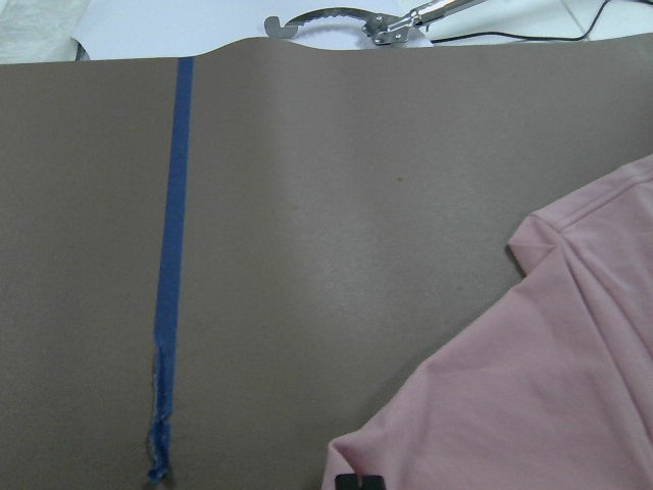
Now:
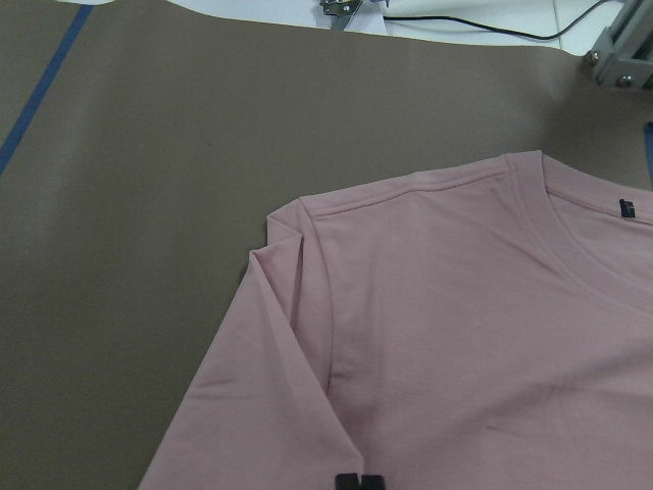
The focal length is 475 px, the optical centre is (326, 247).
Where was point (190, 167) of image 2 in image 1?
[395, 206]
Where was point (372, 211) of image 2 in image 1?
[608, 213]
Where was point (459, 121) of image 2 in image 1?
[627, 111]
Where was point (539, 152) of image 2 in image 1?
out of view
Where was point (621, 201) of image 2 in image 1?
out of view
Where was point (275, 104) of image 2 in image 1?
[444, 126]
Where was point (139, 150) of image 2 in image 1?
[329, 199]
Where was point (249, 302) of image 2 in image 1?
[548, 337]
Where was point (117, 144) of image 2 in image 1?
[302, 197]
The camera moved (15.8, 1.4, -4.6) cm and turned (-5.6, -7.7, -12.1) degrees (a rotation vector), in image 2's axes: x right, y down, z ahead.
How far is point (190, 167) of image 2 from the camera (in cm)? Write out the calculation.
Same point in image 1: (395, 206)
Lens distortion: small
With the camera's turn undone = (395, 206) rotated by (5.6, 7.7, 12.1) degrees = (475, 180)
Parallax in x = 475 - 190 = 285 px
Pixels from centre = 475 - 326 = 149 px
Depth = (focal length · move right - pixels from centre · move ahead) / parallax = (475 · 15.8 - 149 · (-4.6)) / 285 = (7505 - (-685.4)) / 285 = 8190.4 / 285 = 28.7 cm
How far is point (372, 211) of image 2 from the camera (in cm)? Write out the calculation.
Same point in image 1: (608, 213)
Lens distortion: small
With the camera's turn undone = (608, 213) rotated by (5.6, 7.7, 12.1) degrees = (710, 234)
Parallax in x = 710 - 372 = 338 px
Pixels from centre = 710 - 326 = 384 px
Depth = (focal length · move right - pixels from centre · move ahead) / parallax = (475 · 15.8 - 384 · (-4.6)) / 338 = (7505 - (-1766.4)) / 338 = 9271.4 / 338 = 27.4 cm
